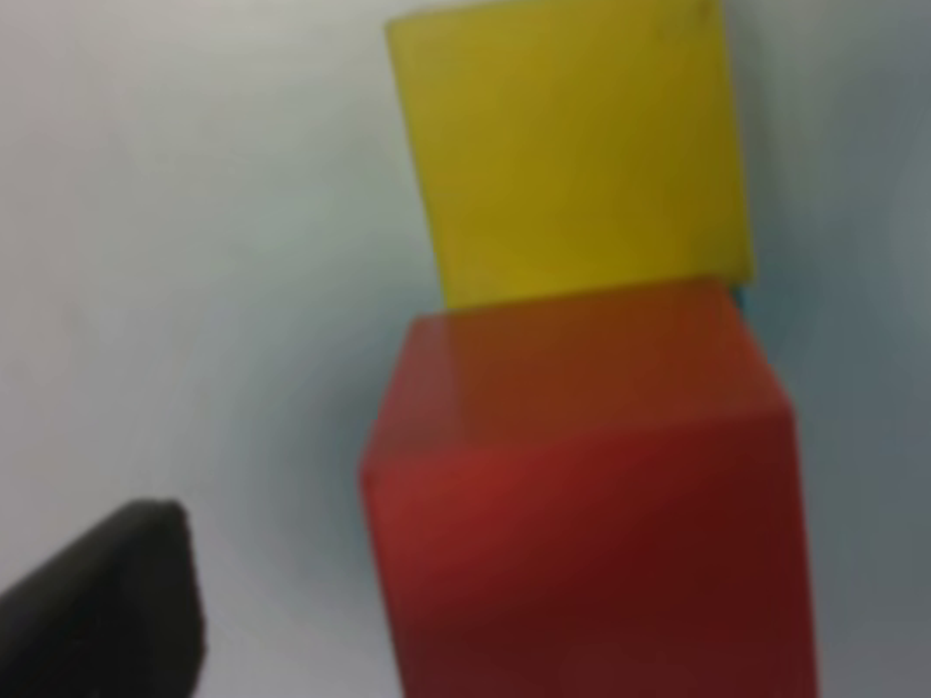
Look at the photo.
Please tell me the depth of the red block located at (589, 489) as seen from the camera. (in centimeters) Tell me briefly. I'd say 10.0 centimetres.
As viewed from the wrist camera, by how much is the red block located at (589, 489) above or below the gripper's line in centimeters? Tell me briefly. I'd say 1.8 centimetres up.
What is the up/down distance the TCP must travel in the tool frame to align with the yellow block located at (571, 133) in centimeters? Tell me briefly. Around 4.1 centimetres up, I think.
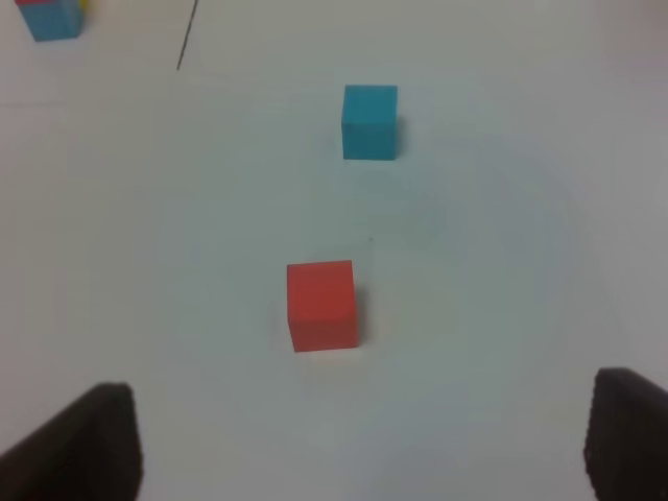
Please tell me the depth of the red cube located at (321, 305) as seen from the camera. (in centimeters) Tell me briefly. I'd say 36.5 centimetres.
